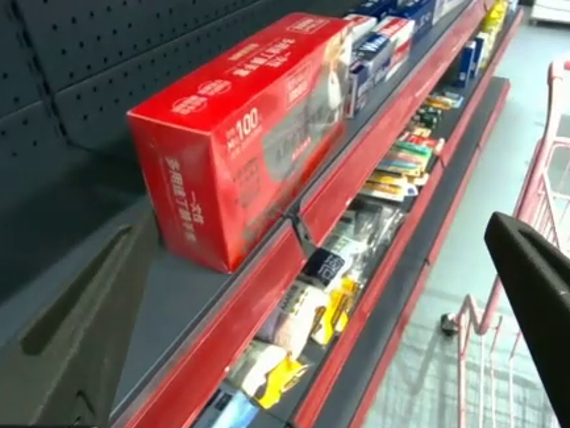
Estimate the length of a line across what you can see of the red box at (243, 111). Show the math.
Actual size ≈ 12.4 cm
Opposite edges: (213, 61), (294, 196)
Size in the image = √((294 − 213)² + (196 − 61)²) = 157 px
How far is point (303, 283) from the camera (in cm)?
74.5
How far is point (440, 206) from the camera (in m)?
1.55
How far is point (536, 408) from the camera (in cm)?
118.8
